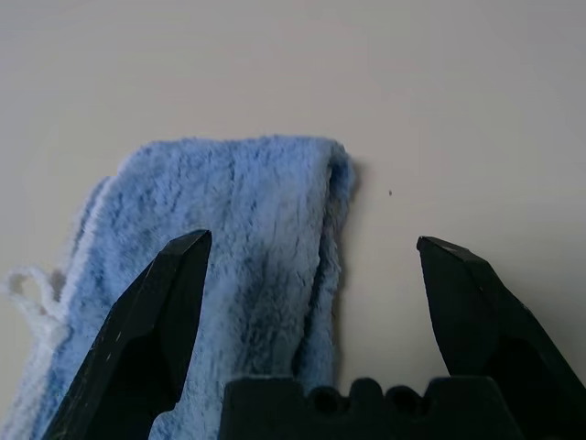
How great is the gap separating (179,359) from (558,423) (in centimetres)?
7.9

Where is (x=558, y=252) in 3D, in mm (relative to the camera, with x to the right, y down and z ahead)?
(103, 12, 135)

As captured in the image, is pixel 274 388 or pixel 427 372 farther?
pixel 427 372

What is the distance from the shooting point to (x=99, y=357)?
0.219 ft

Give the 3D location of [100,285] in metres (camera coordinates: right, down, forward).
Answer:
(-0.087, 0.031, 0.167)

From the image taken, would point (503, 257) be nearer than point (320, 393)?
No

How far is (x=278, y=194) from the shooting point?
15.5 cm

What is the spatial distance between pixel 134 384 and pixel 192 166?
0.392 ft

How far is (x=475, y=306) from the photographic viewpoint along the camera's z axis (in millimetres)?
88

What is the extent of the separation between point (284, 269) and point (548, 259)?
0.101 meters

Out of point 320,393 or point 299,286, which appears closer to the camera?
point 320,393

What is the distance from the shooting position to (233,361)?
0.140 m

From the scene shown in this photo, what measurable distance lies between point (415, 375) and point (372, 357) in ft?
0.055

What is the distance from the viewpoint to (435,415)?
5.7cm

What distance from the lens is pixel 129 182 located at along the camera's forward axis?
179 millimetres

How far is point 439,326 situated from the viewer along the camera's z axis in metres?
0.107

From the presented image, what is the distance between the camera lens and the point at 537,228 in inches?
5.53

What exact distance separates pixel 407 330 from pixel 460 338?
0.048 m

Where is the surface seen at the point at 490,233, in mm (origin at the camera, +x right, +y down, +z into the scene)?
(82, 6, 145)

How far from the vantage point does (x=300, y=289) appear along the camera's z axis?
144 millimetres
